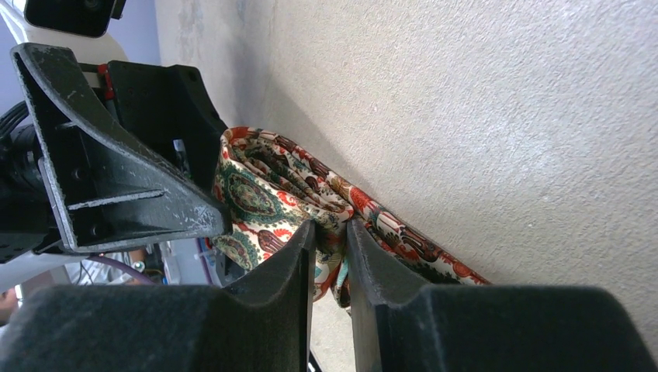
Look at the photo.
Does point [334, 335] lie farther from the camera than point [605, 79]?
yes
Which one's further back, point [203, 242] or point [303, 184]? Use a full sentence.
From the camera's viewpoint, the farther of point [203, 242] and point [303, 184] is point [203, 242].
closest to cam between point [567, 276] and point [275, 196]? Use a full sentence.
Between point [567, 276] and point [275, 196], the lens is nearest to point [567, 276].
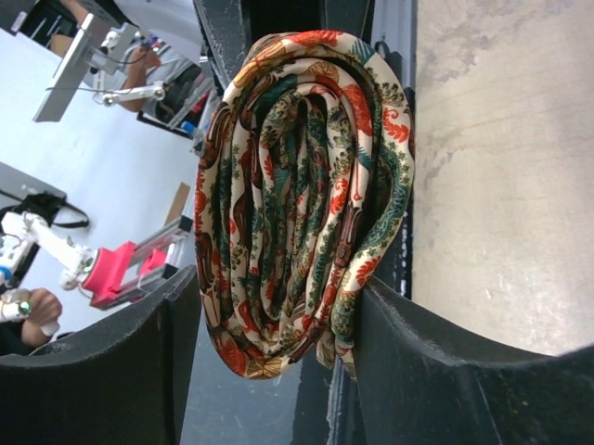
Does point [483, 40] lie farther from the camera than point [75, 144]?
no
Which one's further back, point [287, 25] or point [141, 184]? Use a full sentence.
From the camera's viewpoint, the farther of point [287, 25] and point [141, 184] is point [141, 184].
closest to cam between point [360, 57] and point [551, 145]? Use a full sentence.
Between point [360, 57] and point [551, 145], the lens is nearest to point [360, 57].
